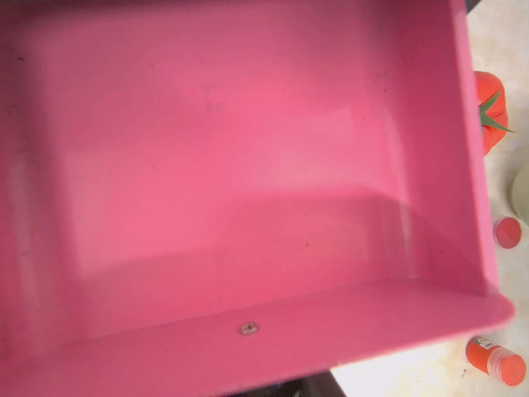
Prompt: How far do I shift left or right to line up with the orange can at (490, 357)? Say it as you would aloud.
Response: twenty-six centimetres to the right

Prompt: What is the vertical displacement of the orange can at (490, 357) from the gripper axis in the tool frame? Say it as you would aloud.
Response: fifteen centimetres down

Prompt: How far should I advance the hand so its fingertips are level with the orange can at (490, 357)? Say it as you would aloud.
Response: eight centimetres

